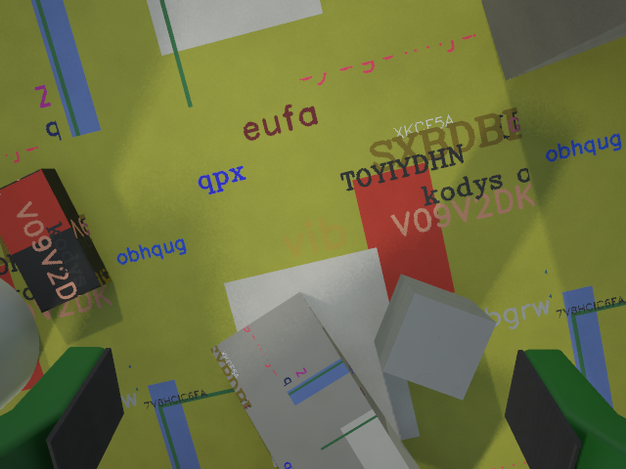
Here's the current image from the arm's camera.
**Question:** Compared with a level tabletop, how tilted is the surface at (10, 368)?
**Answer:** 85 degrees.

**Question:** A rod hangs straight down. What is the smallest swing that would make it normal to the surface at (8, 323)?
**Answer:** 85 degrees.

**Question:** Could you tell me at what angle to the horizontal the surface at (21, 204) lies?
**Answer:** 0 degrees.

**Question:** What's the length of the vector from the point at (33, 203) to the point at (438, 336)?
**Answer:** 18.4 centimeters.

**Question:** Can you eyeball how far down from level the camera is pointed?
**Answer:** 82 degrees.

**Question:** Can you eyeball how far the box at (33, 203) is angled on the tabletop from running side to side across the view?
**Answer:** 66 degrees.

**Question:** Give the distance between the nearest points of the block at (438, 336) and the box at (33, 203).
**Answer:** 12.8 centimeters.

